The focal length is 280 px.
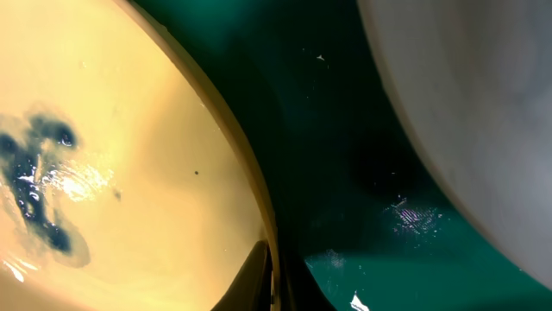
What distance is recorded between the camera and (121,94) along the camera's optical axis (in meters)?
0.090

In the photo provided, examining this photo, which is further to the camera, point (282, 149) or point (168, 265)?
point (168, 265)

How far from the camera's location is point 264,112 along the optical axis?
8.1 centimetres

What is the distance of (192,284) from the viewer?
4.60 inches

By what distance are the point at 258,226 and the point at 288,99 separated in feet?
0.143

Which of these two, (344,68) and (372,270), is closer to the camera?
(344,68)

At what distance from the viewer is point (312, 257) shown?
9.6 cm

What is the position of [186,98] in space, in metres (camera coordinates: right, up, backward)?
(-0.026, 0.017, -0.085)

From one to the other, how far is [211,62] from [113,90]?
0.037 metres

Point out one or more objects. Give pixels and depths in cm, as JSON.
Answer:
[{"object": "blue tray", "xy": [345, 174], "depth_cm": 8.0}]

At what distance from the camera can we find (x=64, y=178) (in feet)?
0.367

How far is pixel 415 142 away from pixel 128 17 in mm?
85

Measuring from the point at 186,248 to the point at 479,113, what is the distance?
104mm

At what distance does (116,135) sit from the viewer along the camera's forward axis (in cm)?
9.7

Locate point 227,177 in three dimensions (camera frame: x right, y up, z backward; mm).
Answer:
(-15, -8, -91)

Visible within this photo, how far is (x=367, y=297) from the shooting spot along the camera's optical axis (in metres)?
0.095

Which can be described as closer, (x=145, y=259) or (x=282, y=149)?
(x=282, y=149)

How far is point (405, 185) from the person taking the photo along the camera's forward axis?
0.075 metres
